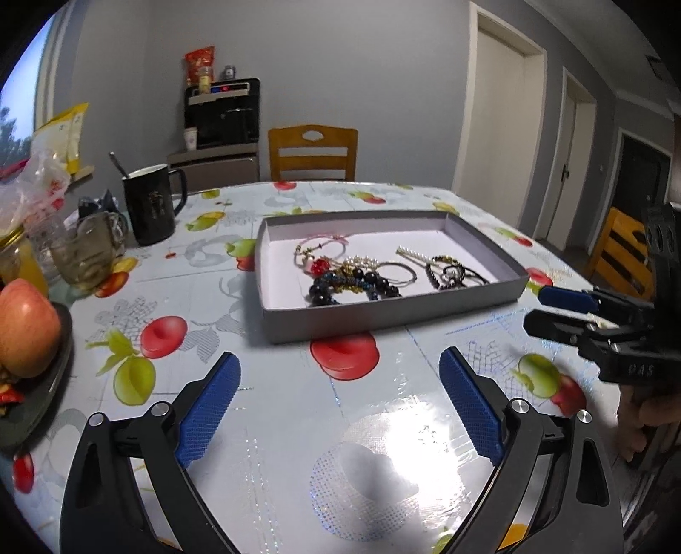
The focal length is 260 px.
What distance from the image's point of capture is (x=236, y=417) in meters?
0.15

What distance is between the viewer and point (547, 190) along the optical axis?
187.7cm

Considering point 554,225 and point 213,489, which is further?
point 554,225

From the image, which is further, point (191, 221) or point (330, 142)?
point (330, 142)

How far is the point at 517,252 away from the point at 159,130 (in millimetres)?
1629

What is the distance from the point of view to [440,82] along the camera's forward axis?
1.18 metres

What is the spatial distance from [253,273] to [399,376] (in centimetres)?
19.3

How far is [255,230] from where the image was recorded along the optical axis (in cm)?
38.2

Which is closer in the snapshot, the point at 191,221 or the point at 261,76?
the point at 191,221

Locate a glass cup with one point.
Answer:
[83,256]

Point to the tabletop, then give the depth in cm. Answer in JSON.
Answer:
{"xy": [264, 426], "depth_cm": 14.5}

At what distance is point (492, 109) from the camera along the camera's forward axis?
1391mm

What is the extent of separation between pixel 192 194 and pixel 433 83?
1.50 metres

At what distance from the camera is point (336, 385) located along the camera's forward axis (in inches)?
6.97

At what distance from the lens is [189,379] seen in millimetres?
165

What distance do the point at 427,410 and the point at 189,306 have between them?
0.23 meters

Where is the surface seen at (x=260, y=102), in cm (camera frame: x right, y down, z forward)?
(-41.8, -92.5, 108.1)

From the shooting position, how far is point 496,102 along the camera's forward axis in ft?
4.46

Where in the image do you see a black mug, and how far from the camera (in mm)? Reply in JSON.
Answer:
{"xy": [149, 205], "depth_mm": 304}

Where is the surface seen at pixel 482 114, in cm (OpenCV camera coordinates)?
(100.3, -119.1, 138.6)
